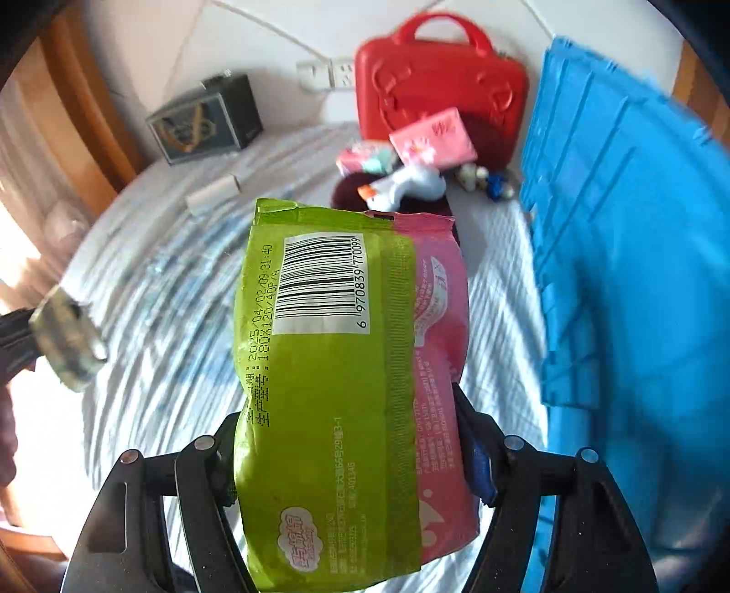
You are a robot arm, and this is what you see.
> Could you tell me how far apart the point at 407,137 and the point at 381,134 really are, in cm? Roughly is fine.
7cm.
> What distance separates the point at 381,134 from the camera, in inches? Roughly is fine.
16in.
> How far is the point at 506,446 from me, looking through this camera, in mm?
69mm.
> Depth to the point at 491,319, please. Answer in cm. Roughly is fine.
31cm.
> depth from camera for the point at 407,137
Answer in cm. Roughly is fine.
36cm.
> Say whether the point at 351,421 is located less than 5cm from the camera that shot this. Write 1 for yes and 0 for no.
0
